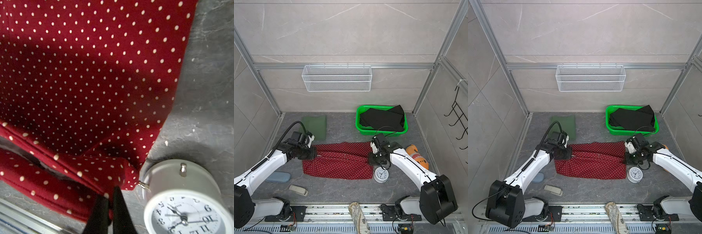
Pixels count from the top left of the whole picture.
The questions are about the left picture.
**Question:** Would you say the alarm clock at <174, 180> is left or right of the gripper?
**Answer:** right

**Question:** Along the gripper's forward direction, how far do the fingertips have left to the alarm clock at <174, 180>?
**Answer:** approx. 1.2 inches

